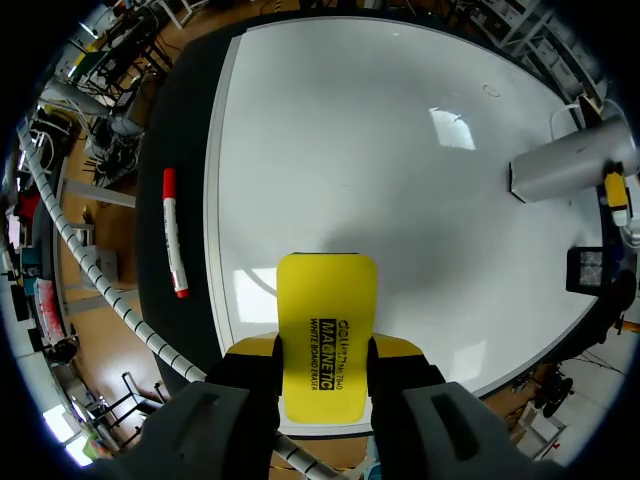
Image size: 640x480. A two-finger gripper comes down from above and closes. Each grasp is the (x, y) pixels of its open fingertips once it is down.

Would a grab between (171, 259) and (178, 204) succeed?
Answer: No

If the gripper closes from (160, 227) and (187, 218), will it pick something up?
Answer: Yes

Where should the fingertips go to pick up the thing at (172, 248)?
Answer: [[157, 238], [193, 223]]

